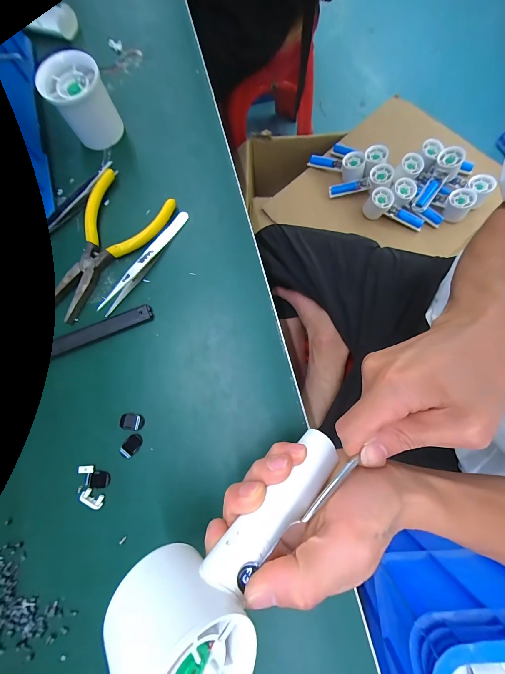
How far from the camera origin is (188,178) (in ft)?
0.916

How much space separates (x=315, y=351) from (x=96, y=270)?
0.361 metres

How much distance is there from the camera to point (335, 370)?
1.553 ft

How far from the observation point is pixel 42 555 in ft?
0.693

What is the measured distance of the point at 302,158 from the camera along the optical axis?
2.667ft

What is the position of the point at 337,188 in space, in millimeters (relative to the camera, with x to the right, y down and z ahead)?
(235, -411, 733)

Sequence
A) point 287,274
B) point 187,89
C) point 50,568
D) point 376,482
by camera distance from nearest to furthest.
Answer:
point 376,482 < point 50,568 < point 187,89 < point 287,274

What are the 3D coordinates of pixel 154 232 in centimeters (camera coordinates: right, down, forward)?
(-9.4, -10.0, 25.5)

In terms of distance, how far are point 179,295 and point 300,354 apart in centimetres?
42.7

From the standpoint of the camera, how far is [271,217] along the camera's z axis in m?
0.750

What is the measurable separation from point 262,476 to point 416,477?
0.112 metres

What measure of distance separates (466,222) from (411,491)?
0.775m

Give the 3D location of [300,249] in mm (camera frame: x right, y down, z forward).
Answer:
(94, -172, 519)

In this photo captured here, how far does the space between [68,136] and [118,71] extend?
0.350 feet

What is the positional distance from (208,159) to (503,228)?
31.0cm

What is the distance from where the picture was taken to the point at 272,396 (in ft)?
0.764

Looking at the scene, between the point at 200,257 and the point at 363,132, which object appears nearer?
the point at 200,257

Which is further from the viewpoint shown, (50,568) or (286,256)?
(286,256)

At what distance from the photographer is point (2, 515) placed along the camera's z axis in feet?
0.719

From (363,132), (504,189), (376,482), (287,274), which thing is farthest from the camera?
(363,132)

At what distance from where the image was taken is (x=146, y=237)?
254 mm

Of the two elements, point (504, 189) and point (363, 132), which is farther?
point (363, 132)

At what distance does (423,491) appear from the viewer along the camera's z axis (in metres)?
0.176
